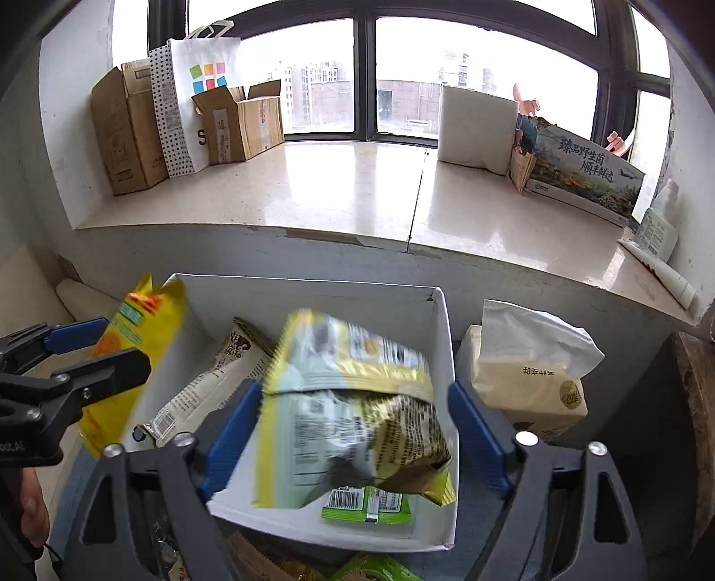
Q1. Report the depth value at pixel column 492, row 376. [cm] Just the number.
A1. 21.4

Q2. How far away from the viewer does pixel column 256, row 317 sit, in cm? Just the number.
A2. 29.1

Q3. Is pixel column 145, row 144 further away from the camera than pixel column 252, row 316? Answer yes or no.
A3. yes

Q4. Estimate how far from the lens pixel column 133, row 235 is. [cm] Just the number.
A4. 38.9

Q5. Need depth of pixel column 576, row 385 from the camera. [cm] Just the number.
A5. 19.5

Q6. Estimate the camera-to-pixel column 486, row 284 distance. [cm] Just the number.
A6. 27.8

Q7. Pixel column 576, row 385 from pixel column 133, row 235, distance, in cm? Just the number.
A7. 70.2

